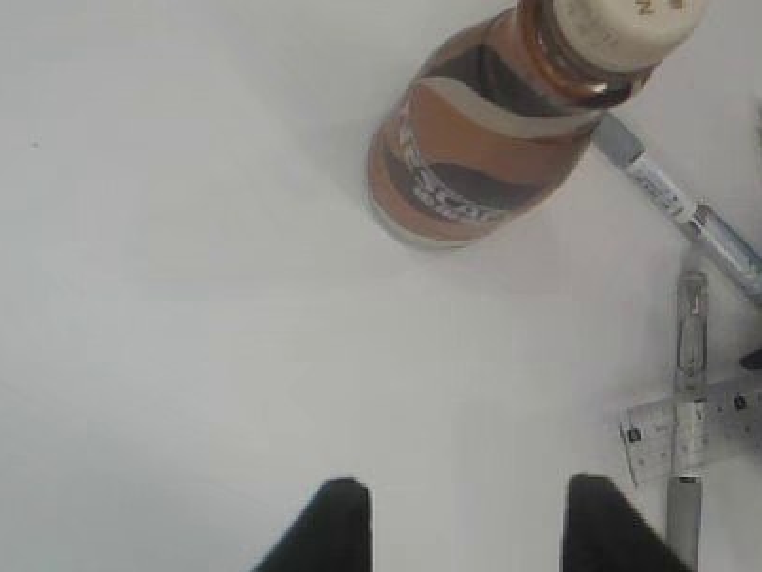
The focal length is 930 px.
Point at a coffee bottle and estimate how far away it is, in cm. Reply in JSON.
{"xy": [491, 127], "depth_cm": 25.7}
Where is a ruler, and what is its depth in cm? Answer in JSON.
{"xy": [751, 411], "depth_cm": 39.1}
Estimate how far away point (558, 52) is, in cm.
22.1
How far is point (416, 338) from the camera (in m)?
0.349
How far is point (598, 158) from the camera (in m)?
0.387
